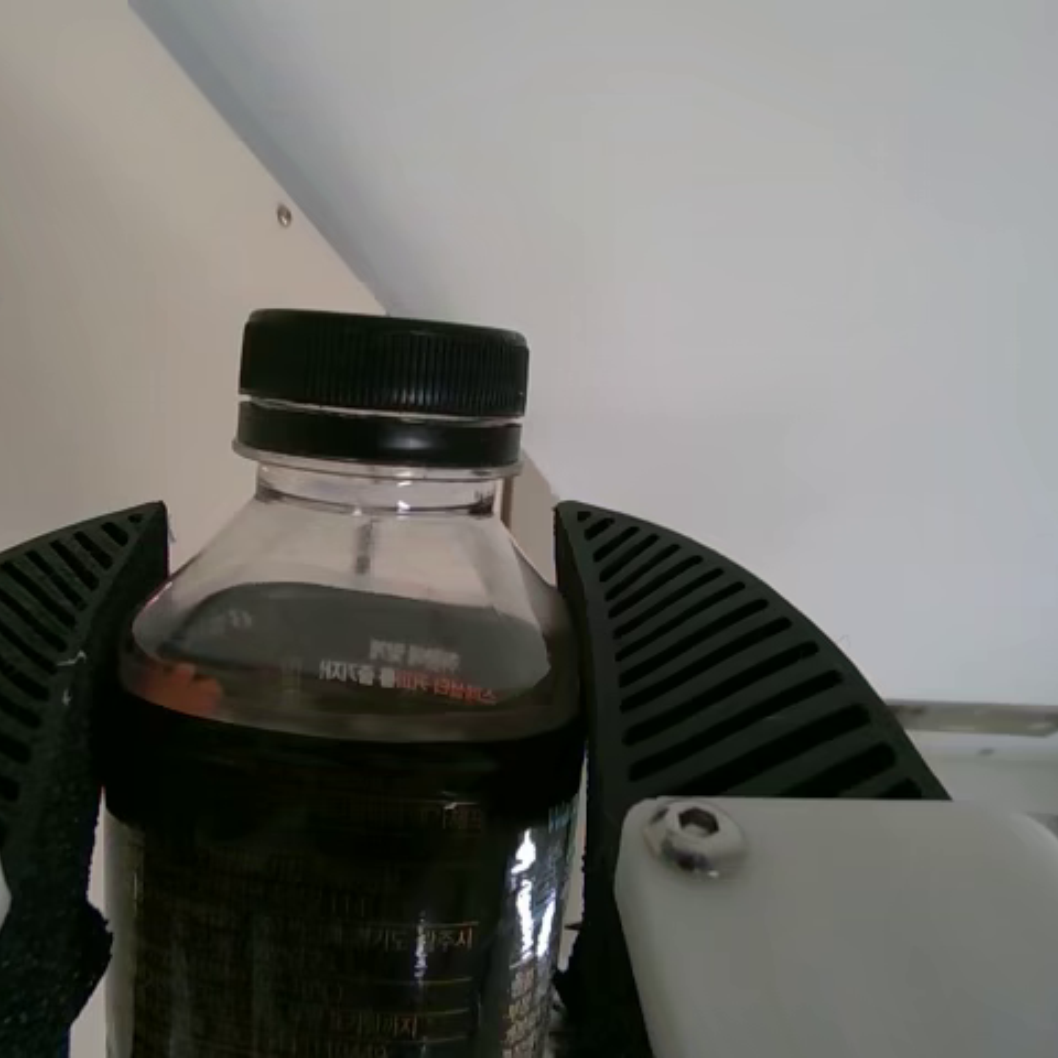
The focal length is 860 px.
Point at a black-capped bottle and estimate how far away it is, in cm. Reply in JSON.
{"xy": [349, 787], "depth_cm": 8.6}
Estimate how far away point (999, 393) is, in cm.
66.4
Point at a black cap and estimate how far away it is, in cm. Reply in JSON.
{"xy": [393, 391], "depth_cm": 10.0}
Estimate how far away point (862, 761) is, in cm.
7.9
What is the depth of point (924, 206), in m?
0.528
